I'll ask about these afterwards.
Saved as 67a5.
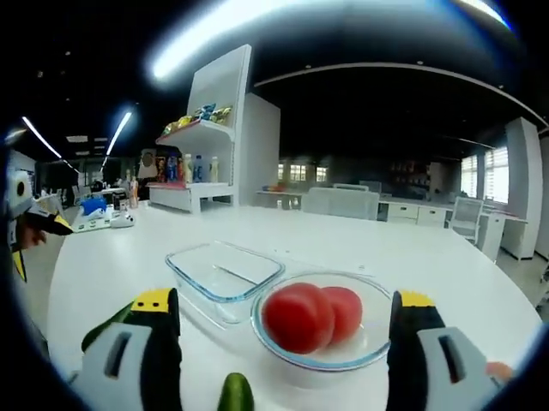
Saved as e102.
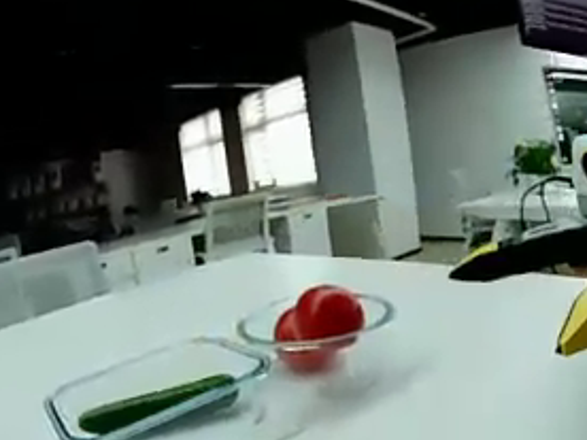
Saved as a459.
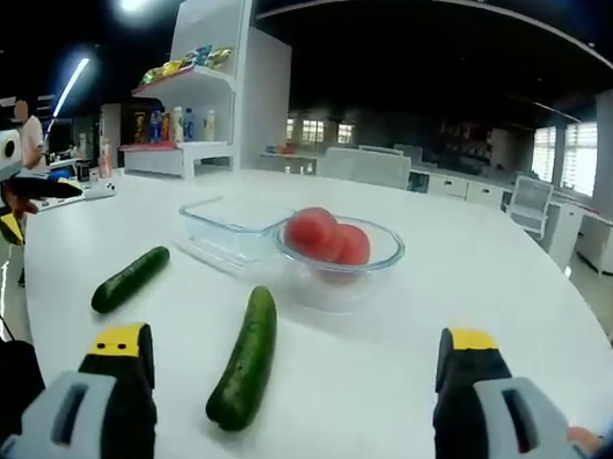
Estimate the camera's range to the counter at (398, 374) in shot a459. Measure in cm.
18.1 centimetres

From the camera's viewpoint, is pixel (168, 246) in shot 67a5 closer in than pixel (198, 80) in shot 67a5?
Yes

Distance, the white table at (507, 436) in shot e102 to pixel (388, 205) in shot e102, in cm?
416.4 centimetres

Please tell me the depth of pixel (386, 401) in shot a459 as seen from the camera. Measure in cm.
15.5 centimetres

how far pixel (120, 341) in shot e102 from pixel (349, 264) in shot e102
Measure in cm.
54.6 centimetres

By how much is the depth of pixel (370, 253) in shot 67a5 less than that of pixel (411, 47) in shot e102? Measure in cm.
465.4 centimetres

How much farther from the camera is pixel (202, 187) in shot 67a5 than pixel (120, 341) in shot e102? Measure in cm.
27.8 centimetres

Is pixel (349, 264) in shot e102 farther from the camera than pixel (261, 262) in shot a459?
Yes

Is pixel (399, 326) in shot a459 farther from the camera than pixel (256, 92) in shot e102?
No

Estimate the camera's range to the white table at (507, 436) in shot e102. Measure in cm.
29.1 centimetres

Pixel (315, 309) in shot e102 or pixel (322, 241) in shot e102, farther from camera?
Pixel (322, 241) in shot e102

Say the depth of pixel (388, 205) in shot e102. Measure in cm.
437.2 centimetres

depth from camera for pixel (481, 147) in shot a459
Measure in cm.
298.0 centimetres

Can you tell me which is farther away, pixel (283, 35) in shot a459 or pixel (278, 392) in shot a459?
Pixel (283, 35) in shot a459

